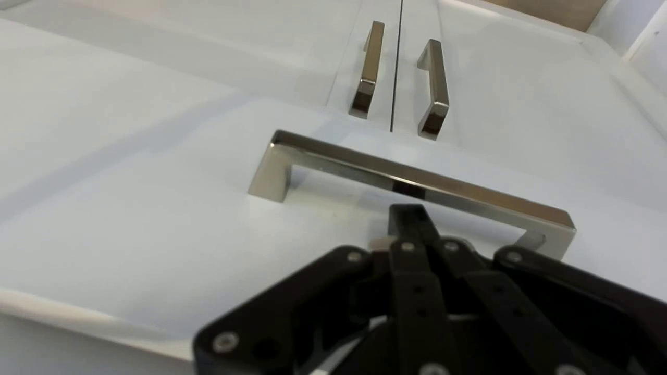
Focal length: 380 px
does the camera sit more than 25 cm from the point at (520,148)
Yes.
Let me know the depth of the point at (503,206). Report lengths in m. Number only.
0.176
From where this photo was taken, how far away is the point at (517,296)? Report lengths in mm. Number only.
95
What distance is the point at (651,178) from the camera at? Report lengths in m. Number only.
0.417
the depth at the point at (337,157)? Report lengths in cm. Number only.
17.9
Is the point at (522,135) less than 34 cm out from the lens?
No.
